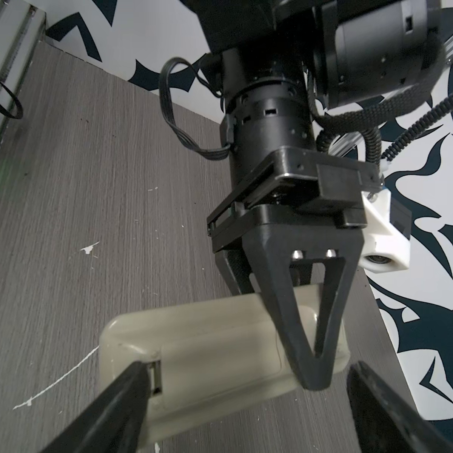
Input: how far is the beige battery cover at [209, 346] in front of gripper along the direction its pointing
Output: 1.4 cm
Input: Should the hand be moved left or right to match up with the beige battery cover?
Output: left
